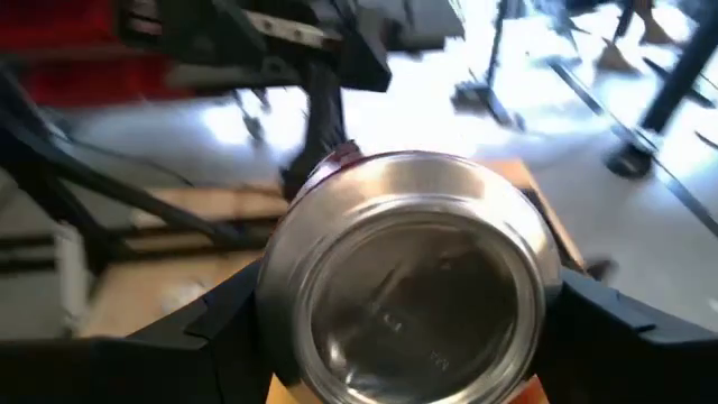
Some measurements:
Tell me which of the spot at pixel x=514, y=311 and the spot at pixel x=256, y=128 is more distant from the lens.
the spot at pixel x=256, y=128

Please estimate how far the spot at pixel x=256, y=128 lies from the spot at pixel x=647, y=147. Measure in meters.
roughly 2.24 meters

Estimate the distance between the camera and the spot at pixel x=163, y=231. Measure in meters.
roughly 0.65 meters

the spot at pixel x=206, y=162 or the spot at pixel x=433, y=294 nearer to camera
the spot at pixel x=433, y=294

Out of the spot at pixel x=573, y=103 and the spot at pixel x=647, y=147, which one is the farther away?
the spot at pixel x=573, y=103

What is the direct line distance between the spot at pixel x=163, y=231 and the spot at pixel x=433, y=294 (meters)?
roughly 0.69 meters

